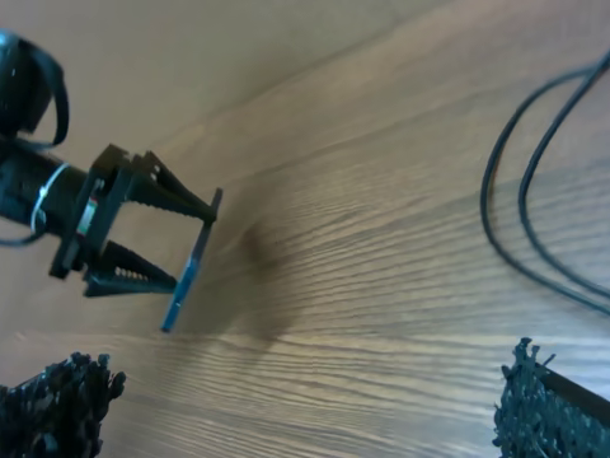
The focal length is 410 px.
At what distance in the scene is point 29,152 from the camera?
31.0cm

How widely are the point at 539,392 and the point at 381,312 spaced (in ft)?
0.832

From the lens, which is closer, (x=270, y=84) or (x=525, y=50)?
(x=525, y=50)

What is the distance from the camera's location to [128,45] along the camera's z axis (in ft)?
1.977

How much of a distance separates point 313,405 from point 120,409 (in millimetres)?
290

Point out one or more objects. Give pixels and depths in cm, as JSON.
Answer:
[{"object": "phone", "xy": [188, 270], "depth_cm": 30.7}]

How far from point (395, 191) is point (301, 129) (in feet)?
0.626

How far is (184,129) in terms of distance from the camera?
2.483 feet

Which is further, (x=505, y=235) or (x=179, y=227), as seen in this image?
(x=179, y=227)

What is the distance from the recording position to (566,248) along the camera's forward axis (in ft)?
0.876

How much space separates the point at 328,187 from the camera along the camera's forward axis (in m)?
0.440

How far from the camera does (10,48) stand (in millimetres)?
294

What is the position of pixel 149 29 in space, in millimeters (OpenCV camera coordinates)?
(-217, -278, 573)

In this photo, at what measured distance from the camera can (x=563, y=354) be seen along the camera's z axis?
0.242m

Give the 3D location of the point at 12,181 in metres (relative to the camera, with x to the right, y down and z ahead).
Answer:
(-0.210, -0.034, 0.295)

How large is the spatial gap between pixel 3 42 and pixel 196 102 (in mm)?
405

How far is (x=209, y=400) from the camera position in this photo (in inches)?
16.13

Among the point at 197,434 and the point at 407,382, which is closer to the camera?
the point at 407,382
